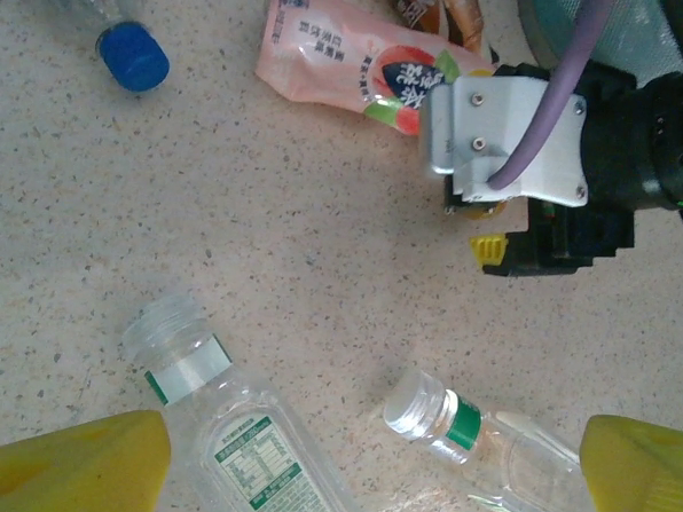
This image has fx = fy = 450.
Which horizontal side of the robot's hand does the blue cap at x=132, y=57 occupy in the photo?
=> left
With the green-and-white label as the reference, is the blue cap at x=132, y=57 to its left or right in the image?
=> left
Using the pink-labelled bottle as the anchor, say whether the green-and-white label is right or left of it in the image.
=> left
Should the green-and-white label go down or up in the frame in order to reach the blue cap at x=132, y=57?
=> up
In image coordinates, must the green-and-white label move up or down to reach the pink-labelled bottle?
=> up
If the camera-carrying gripper advances 40 centimetres, do the fingertips travel past the point even with the blue cap at x=132, y=57? (yes/no)
=> yes
